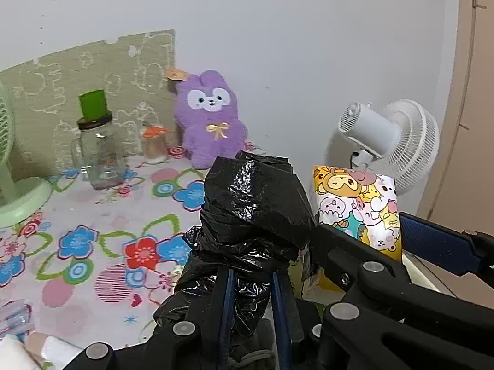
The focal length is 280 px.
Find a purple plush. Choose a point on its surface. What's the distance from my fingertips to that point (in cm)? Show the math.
Where the fingertips would meet: pixel (249, 275), depth ≈ 13.1 cm
Purple plush: pixel (214, 132), depth ≈ 54.6 cm
Ahead = object depth − fingertip depth = 54.6 − 13.1 = 41.5 cm
Right of the fingertips ≈ -6.9 cm
Down from the fingertips ≈ -17.1 cm
Distance = √(ahead² + right² + down²) = √(41.5² + (-6.9)² + (-17.1)²) = 45.4 cm
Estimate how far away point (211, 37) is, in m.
0.565
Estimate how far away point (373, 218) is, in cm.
13.4
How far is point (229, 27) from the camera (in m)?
0.566
